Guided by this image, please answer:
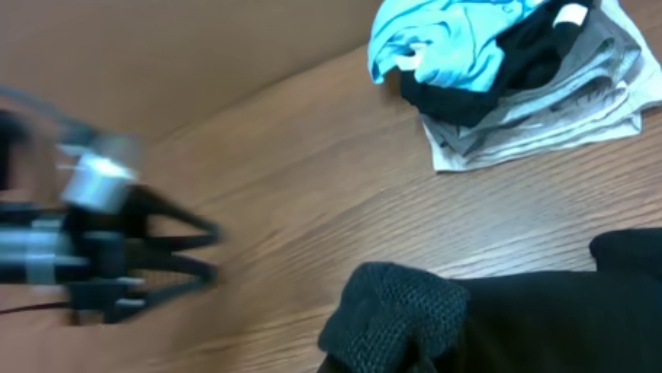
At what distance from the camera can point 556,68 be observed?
0.504 m

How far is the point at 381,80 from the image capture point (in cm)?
63.0

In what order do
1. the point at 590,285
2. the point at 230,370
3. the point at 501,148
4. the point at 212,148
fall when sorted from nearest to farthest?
1. the point at 590,285
2. the point at 501,148
3. the point at 230,370
4. the point at 212,148

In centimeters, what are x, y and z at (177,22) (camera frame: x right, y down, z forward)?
(-20.4, -22.1, 64.6)

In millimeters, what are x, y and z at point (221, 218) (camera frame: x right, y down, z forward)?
(-162, 47, 726)

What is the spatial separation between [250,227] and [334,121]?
199 mm

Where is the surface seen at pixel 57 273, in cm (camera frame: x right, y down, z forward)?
(-19.1, 6.1, 35.1)

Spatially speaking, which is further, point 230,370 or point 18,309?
point 18,309

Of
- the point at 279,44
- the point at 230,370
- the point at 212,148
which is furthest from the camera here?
the point at 212,148

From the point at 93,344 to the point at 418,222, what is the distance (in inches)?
20.24

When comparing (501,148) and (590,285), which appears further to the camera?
(501,148)

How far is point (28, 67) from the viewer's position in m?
0.661

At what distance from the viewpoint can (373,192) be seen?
0.638m

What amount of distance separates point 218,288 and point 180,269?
336 mm

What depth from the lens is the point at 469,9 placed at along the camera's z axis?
20.02 inches

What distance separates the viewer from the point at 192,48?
0.692 m

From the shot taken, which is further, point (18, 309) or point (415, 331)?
point (18, 309)

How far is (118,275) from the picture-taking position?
35.1 cm

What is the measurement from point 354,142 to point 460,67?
229mm

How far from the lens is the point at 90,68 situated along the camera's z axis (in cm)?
68.5

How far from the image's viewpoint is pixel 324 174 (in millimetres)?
681

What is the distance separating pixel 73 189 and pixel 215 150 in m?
0.456

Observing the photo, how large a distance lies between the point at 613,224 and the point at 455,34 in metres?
0.275
